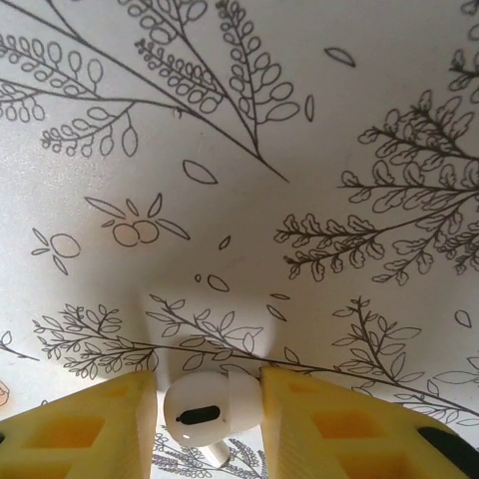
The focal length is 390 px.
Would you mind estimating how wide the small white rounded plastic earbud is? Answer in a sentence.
I'd put it at 1.9 centimeters.
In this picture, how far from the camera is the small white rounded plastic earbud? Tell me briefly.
8.6 centimeters or so.
